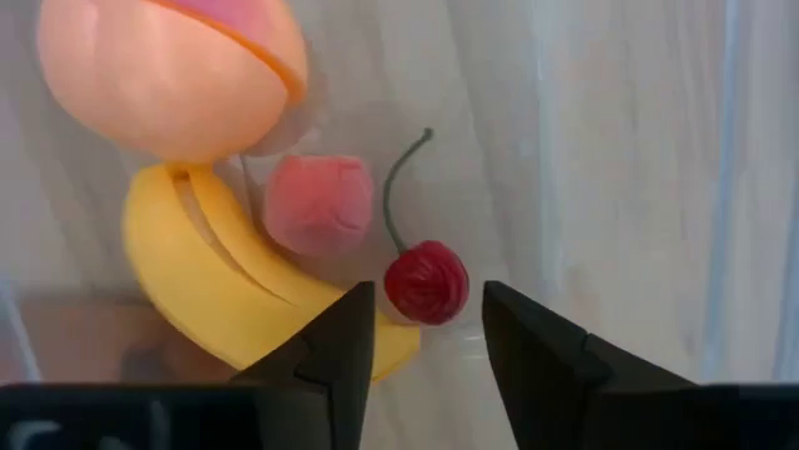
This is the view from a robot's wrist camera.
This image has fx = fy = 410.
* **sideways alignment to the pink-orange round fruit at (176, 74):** left 6 cm
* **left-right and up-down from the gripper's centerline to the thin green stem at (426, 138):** left 0 cm; up 4 cm
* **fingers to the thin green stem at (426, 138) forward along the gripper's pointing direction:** 4 cm
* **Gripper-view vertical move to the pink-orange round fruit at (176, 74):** up
